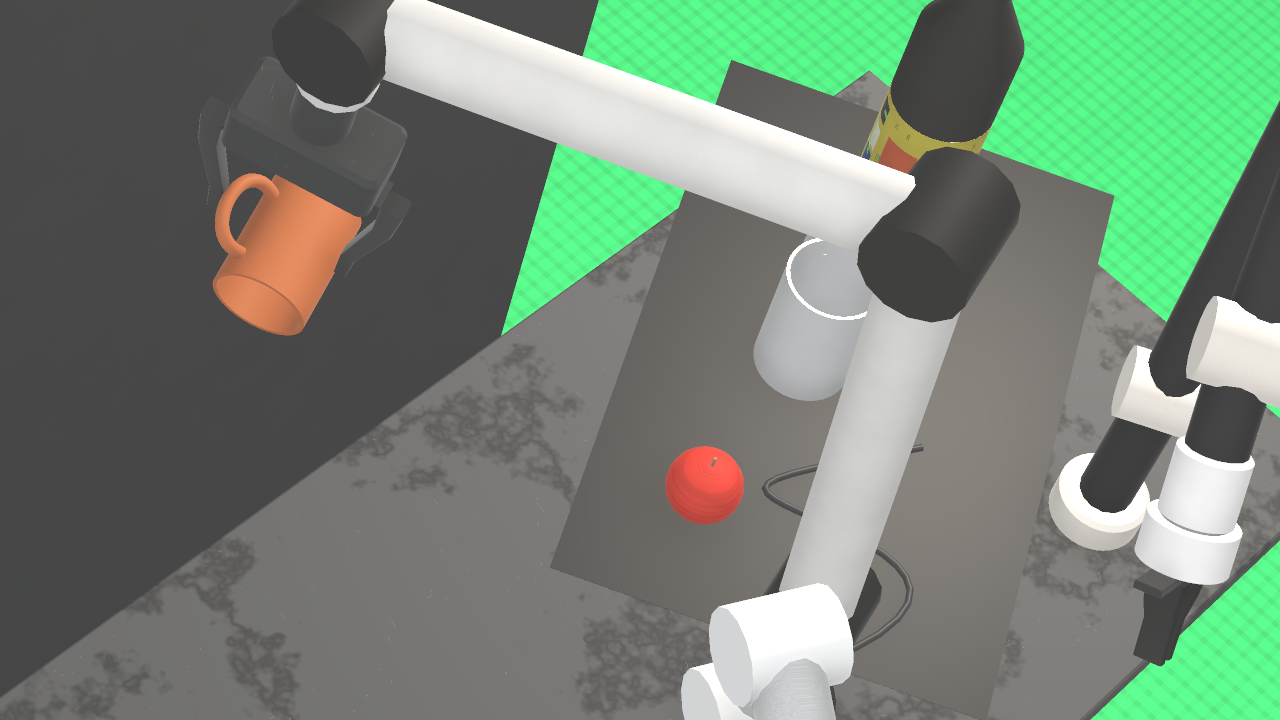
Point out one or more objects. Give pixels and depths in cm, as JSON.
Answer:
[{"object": "mug", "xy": [279, 253], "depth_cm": 226.1}]

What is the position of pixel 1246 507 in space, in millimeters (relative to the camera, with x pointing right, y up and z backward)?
(492, -120, -2607)

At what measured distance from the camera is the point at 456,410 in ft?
8.212

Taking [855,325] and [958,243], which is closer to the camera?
[958,243]

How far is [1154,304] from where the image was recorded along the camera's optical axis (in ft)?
12.969

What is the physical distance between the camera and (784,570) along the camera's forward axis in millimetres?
2278

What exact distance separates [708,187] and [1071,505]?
0.684m

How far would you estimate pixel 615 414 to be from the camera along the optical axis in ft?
8.305

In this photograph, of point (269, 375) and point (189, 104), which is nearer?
point (189, 104)

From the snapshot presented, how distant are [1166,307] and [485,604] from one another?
1.743m

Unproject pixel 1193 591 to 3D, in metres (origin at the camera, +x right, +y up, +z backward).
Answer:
(0.370, -0.155, -2.150)

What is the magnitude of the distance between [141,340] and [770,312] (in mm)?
588

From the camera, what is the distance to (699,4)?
4.087m

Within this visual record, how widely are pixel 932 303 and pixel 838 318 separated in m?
0.554

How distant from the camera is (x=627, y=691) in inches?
94.02

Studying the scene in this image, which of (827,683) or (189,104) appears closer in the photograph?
(827,683)

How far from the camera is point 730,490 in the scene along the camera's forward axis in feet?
8.048

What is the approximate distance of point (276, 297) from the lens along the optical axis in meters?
2.322
